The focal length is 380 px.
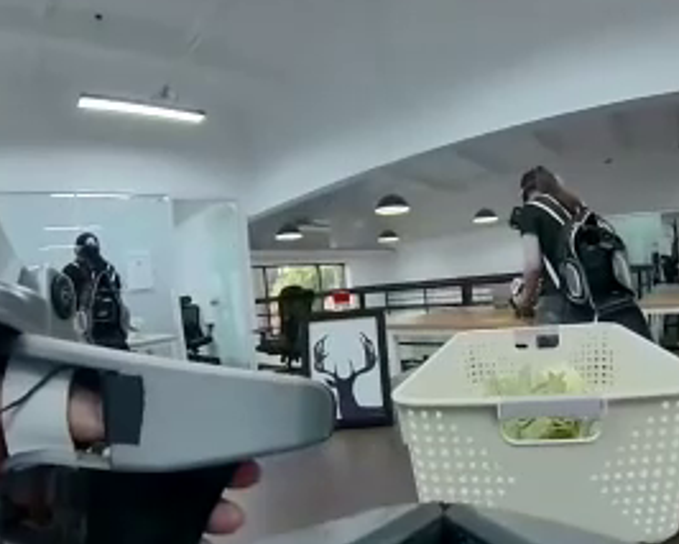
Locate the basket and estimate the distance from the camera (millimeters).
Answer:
(560,438), 224 millimeters

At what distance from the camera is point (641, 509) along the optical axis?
0.196 m

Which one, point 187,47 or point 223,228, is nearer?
point 187,47

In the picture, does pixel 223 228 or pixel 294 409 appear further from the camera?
pixel 223 228

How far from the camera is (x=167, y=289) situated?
4958 mm

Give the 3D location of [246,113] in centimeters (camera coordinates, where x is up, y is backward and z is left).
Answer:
(217.0, -538.9, 133.3)

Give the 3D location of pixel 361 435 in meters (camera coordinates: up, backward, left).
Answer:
(-0.261, -0.591, -0.027)

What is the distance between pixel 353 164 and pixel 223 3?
1971mm

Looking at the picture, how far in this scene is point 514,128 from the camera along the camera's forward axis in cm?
275.8

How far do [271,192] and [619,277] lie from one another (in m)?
4.426

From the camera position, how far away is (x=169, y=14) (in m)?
3.377

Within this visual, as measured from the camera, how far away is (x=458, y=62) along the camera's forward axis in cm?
304.8

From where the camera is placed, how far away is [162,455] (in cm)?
10.9

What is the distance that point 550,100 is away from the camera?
248.2 centimetres

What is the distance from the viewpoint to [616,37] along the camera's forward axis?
81.97 inches

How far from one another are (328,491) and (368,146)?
3.752m

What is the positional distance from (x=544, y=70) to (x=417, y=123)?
1.216m

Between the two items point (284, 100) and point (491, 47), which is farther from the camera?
point (284, 100)
